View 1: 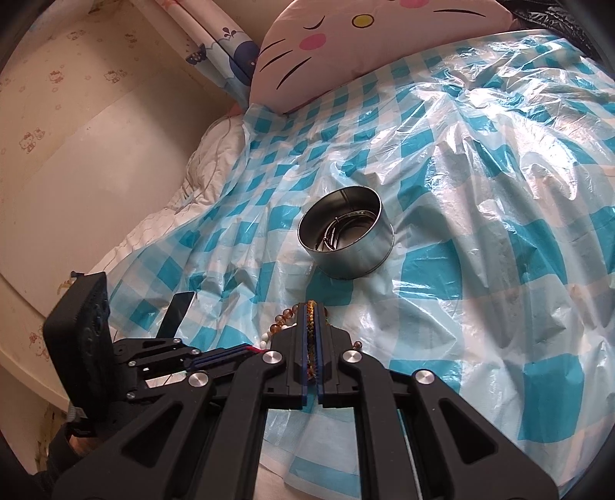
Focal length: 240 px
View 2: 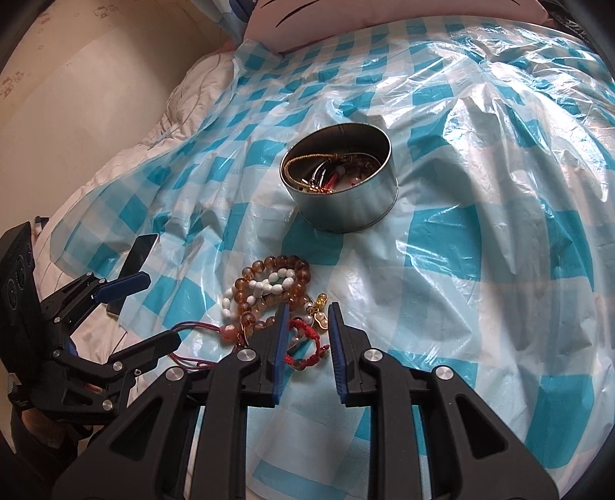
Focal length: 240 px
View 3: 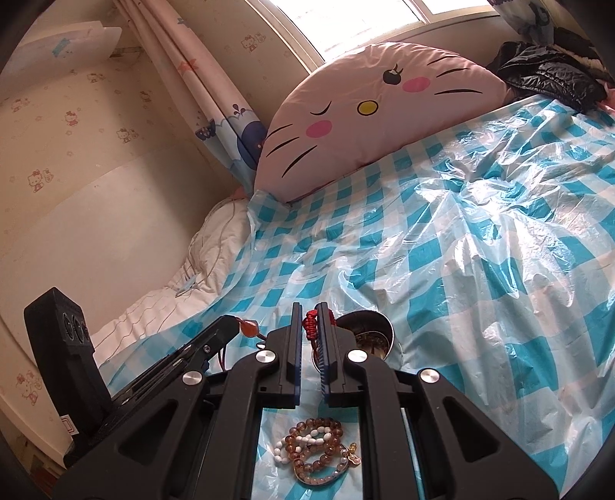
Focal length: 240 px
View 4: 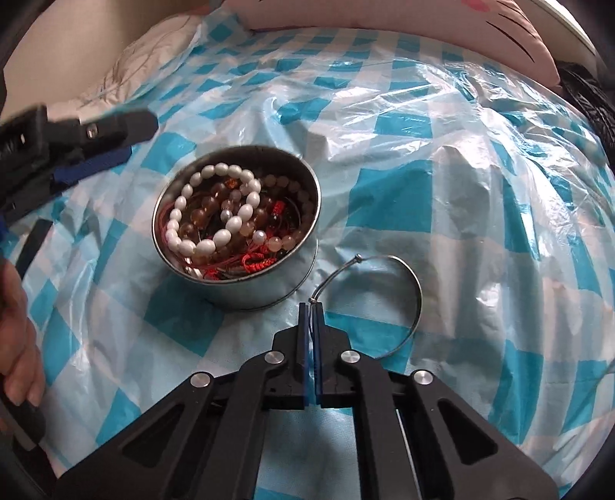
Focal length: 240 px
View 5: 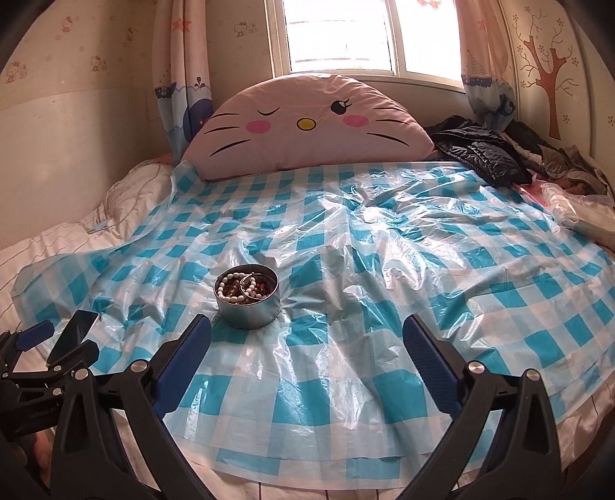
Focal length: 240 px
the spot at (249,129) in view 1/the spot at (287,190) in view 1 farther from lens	The spot at (249,129) in view 1
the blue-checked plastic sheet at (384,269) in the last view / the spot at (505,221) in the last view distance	40.2 cm
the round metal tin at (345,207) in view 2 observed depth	17.3 cm
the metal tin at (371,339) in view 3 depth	27.8 cm
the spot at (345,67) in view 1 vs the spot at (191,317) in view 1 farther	The spot at (345,67) in view 1
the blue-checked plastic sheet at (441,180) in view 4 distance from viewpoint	13.1 cm
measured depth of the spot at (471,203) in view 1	17.1 cm
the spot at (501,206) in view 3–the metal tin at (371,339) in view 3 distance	32.5 cm
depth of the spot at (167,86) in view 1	85.8 cm
